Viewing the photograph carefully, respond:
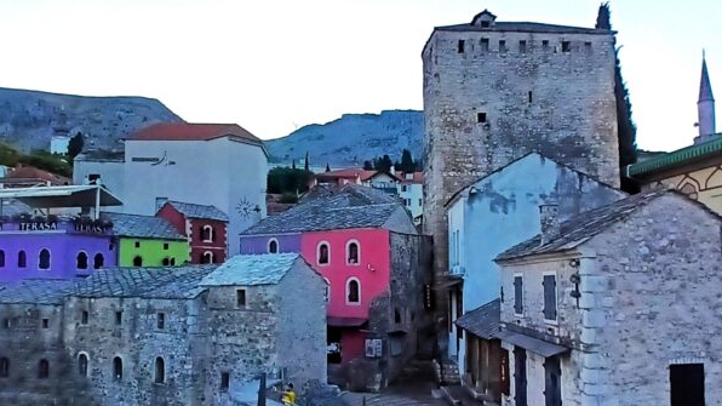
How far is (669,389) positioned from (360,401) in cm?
1147

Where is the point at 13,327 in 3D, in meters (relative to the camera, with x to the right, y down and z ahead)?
(-12.93, 4.66, 22.60)

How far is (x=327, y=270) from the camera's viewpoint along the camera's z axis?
25.0 meters

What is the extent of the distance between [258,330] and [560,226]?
30.8ft

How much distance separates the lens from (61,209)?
38295 millimetres

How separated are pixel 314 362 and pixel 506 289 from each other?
283 inches

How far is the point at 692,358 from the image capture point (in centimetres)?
1081

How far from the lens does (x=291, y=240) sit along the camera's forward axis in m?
26.1

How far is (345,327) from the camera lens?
2387cm

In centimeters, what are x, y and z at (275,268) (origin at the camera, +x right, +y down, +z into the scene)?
(-270, 208, 1935)

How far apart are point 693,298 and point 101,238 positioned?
82.8 ft

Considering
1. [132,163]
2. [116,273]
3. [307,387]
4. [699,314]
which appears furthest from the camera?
[132,163]

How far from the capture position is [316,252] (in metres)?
25.3

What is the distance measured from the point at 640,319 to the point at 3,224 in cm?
2816

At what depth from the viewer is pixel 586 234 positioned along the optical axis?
1118 cm

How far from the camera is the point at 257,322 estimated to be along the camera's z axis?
18.7m

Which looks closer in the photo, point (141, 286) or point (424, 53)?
point (141, 286)

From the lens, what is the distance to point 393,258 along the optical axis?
24364 mm

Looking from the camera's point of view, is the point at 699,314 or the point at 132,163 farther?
the point at 132,163

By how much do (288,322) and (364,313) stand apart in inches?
219

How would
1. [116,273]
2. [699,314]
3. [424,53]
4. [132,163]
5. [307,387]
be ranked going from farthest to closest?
1. [132,163]
2. [424,53]
3. [116,273]
4. [307,387]
5. [699,314]

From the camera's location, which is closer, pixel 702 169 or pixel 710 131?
pixel 702 169

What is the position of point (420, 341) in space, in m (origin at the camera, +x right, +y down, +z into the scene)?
(2.55, 5.91, 26.07)
